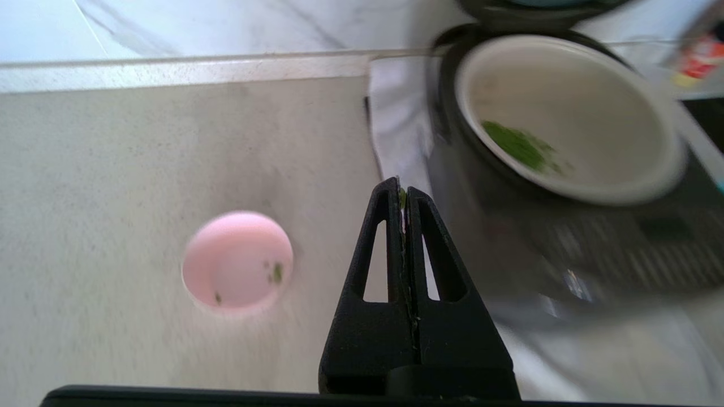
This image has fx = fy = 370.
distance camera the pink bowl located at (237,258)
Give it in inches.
approx. 17.4 in
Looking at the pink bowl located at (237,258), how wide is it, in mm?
approx. 124 mm
